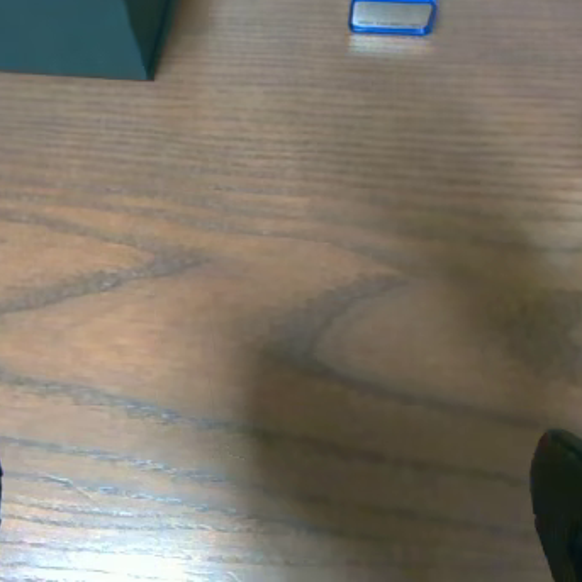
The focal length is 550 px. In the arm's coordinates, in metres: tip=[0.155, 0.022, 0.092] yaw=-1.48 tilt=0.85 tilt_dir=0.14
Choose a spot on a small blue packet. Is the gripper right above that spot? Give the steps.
Small blue packet: pixel (392, 7)
Going straight down, the gripper lands at: (274, 499)
Gap right in the picture: about 0.055 m
Gap up in the picture: about 0.207 m
Picture right, in the arm's axes = (cos(yaw), sin(yaw)) = (cos(-1.48), sin(-1.48)) = (0.091, -0.996)
Picture up, in the arm's axes = (-sin(yaw), cos(yaw)) = (0.996, 0.091)
Move = gap right * picture right + gap up * picture up = 0.055 * (0.091, -0.996) + 0.207 * (0.996, 0.091) = (0.211, -0.036) m
Goal = tip + move = (0.155, 0.022) + (0.211, -0.036) = (0.366, -0.014) m
Length of the move = sqrt(0.211^2 + (-0.036)^2) = 0.214 m
Lined up (within 0.02 m)? 0.214 >= 0.02, so no
